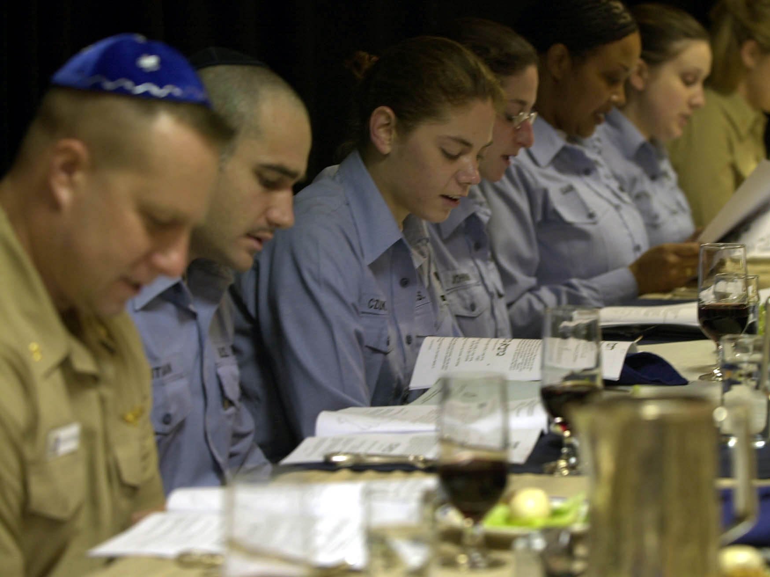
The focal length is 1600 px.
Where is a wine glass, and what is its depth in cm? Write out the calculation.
Pixel: (473, 455)
Edges: (473, 373), (473, 568)
Size in the image = 568 - 373 = 195 px
Physical size ≈ 20.1 cm
Depth = focal length * physical size / size in the image = 1600 * 20.1 / 195 = 164.9 cm
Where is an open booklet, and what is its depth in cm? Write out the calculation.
Pixel: (412, 431)
Edges: (280, 462), (547, 418)
Size in the image = sqrt((547 - 280)^2 + (462 - 418)^2) = 271 px
Physical size ≈ 35.0 cm
Depth = focal length * physical size / size in the image = 1600 * 35.0 / 271 = 206.6 cm
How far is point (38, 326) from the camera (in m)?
1.760
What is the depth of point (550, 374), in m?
1.914
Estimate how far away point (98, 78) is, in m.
1.758
